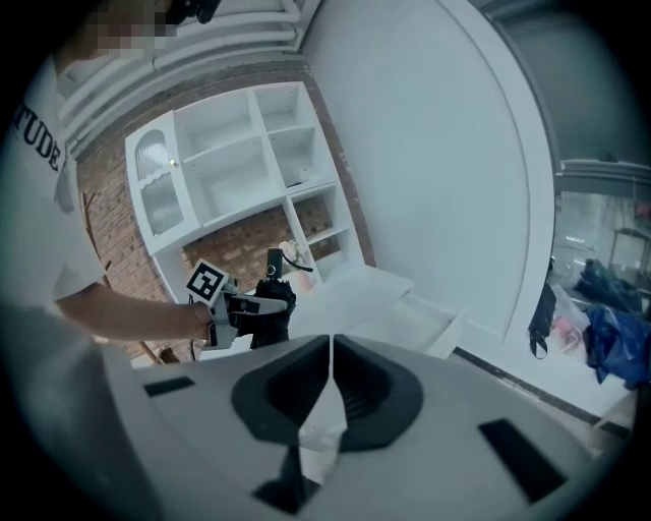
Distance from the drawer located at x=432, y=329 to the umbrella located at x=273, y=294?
Approximately 583 mm.
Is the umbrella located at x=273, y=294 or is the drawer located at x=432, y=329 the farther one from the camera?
The drawer.
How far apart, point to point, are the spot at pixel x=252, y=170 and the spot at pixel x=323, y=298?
Approximately 825 mm.
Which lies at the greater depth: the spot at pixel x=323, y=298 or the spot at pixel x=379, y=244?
The spot at pixel x=379, y=244.
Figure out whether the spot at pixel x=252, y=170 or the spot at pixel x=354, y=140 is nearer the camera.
The spot at pixel x=252, y=170.
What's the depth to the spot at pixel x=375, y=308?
Approximately 545 mm.
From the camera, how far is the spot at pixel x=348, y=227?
Approximately 832 mm.
